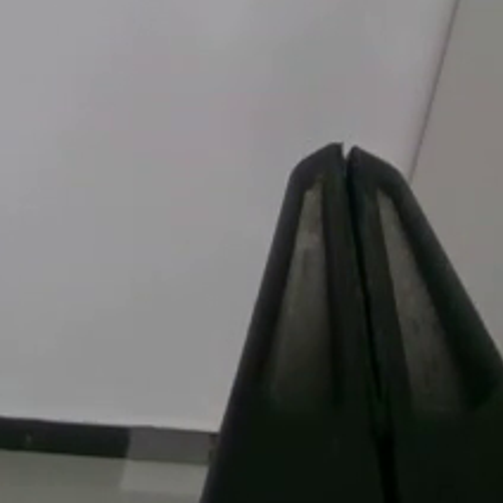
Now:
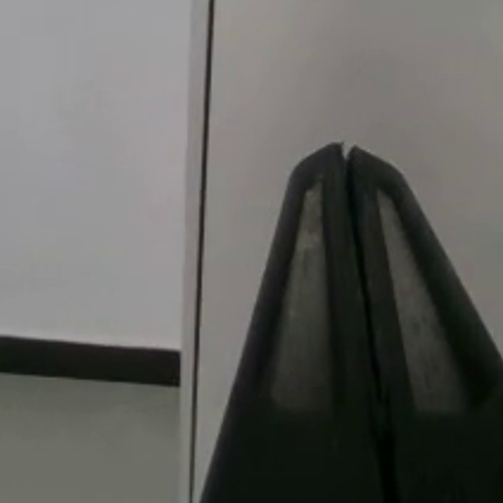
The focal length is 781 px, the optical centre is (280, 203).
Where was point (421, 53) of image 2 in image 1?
out of view
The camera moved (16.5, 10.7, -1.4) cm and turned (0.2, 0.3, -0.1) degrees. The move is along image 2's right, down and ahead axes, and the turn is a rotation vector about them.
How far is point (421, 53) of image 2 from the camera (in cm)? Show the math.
Match in image 1: out of view, so can't triangulate
Estimated depth ≈ 38.8 cm
